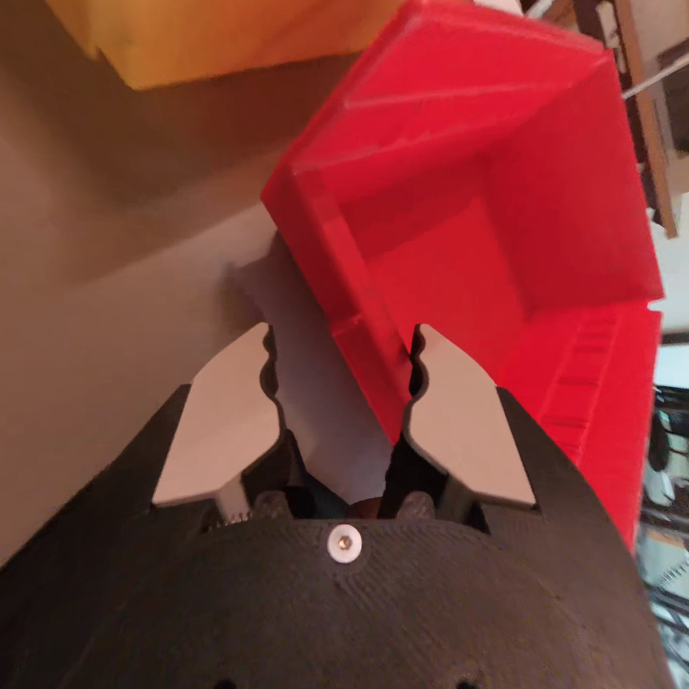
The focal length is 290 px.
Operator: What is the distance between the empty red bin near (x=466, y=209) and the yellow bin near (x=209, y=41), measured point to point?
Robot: 230mm
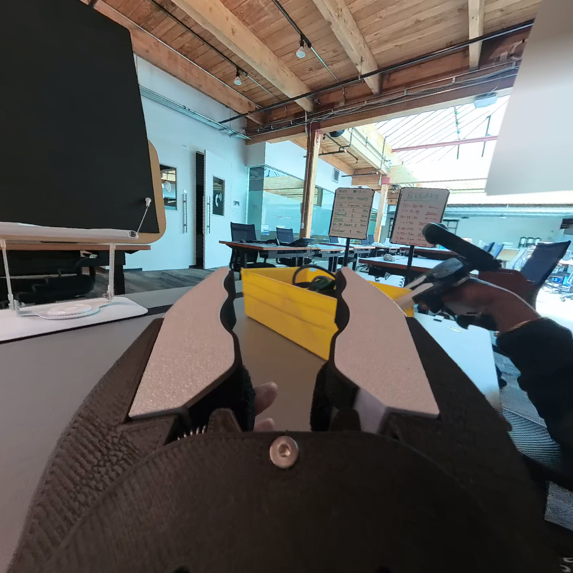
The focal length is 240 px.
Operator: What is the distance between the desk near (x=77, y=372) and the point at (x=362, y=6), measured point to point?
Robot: 4179mm
